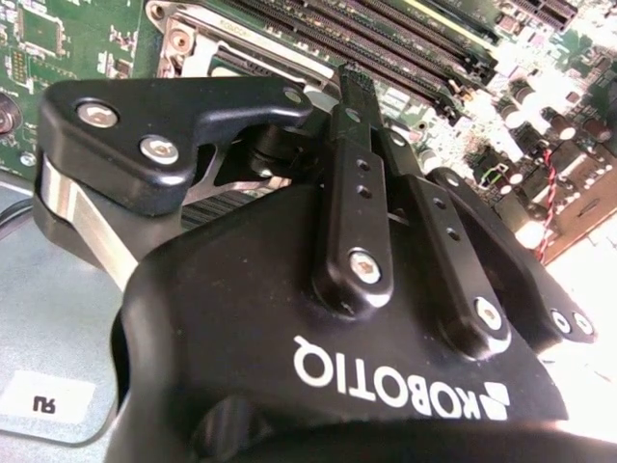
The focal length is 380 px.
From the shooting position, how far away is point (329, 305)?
7.5 cm

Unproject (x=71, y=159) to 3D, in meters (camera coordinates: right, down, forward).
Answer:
(-0.050, -0.014, 0.081)

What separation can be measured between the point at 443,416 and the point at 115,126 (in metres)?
0.089

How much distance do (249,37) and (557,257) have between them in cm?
17.4

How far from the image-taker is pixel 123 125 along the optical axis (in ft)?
0.279

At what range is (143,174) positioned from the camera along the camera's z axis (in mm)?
79

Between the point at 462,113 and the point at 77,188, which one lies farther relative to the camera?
the point at 462,113

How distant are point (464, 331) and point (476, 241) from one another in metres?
0.052

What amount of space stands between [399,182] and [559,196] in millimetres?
108

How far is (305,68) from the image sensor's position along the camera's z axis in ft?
0.532

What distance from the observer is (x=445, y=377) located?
74mm

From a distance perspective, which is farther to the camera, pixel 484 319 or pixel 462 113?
pixel 462 113

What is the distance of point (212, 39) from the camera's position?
0.157 meters

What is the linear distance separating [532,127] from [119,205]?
0.173m

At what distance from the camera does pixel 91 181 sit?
8.3cm

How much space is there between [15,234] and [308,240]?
0.630 ft

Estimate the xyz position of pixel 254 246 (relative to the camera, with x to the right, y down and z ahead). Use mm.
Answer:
(-11, 4, 80)

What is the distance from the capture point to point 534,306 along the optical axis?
0.338ft

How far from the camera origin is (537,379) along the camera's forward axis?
0.084 metres

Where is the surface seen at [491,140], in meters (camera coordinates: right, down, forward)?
(0.087, -0.041, 0.179)

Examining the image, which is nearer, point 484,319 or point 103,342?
point 484,319
